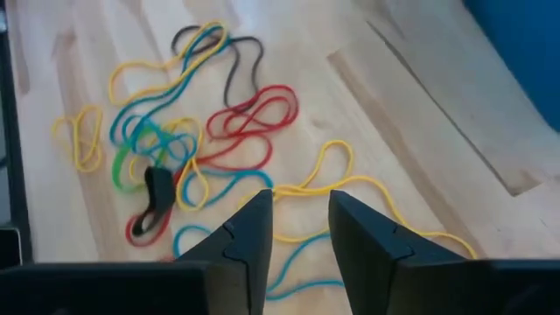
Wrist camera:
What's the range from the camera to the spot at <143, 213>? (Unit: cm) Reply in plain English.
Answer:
The spot at <143, 213> appears at a camera distance of 21.7 centimetres.
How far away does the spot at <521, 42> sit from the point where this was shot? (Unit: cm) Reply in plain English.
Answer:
The range from the camera to the spot at <521, 42> is 17.1 centimetres.
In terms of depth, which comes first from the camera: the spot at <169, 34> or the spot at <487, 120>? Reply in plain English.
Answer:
Looking at the spot at <169, 34> and the spot at <487, 120>, what sits nearer the lens is the spot at <487, 120>.
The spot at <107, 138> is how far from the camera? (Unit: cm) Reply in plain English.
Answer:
In camera coordinates, the spot at <107, 138> has a depth of 27.4 centimetres.
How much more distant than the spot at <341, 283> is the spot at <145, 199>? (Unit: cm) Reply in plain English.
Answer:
The additional distance from the camera to the spot at <145, 199>, beyond the spot at <341, 283>, is 5.8 centimetres.
